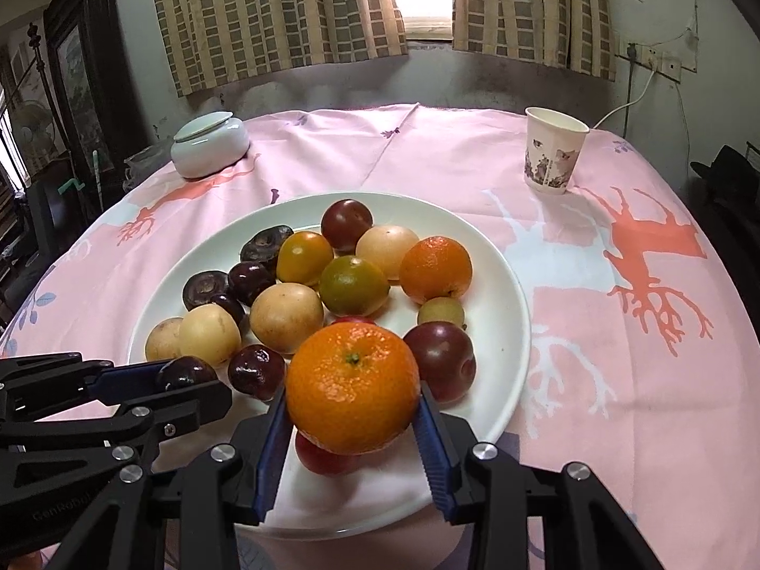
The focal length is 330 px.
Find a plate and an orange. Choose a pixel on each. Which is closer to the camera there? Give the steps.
Plate: pixel (316, 508), depth: about 12.8 cm
Orange: pixel (351, 381), depth: about 9.3 cm
Depths: 9.3 < 12.8
Closer to the camera: orange
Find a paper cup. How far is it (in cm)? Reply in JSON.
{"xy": [557, 135], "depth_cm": 23.9}
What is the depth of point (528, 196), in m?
0.290
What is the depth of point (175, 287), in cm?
23.0
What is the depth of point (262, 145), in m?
0.488
